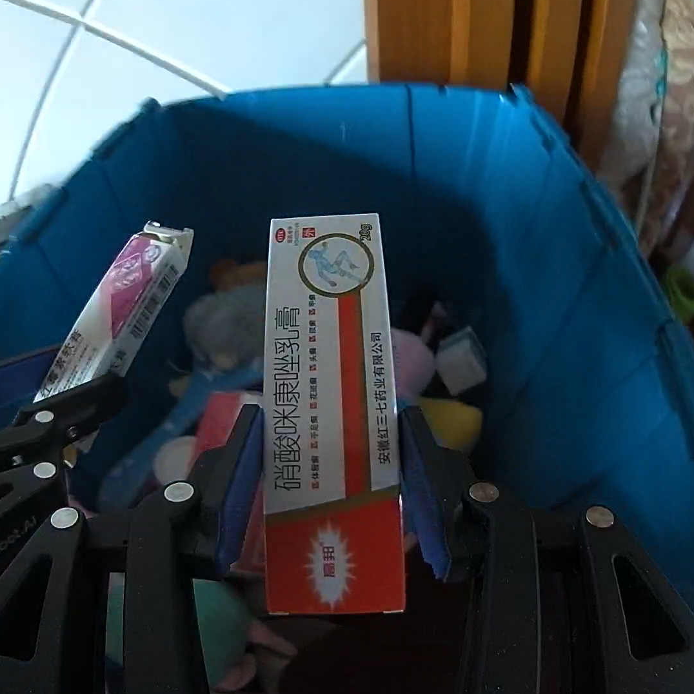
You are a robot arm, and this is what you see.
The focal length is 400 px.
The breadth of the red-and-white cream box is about 3.8 cm.
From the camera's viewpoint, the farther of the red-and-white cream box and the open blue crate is the open blue crate.
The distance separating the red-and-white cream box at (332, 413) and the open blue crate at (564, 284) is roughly 19.1 cm.
